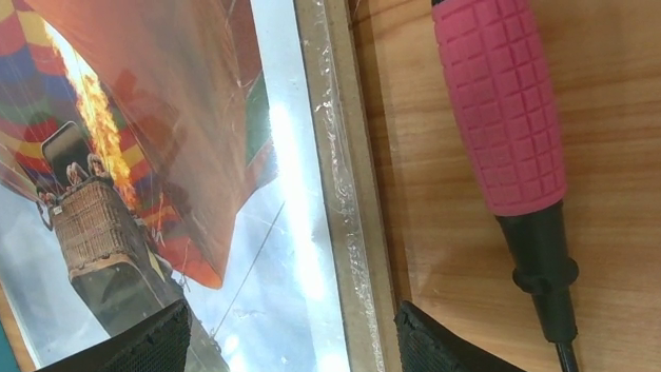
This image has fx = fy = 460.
Distance of the pink handle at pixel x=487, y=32 from the gripper fingertips? ~9.5 cm
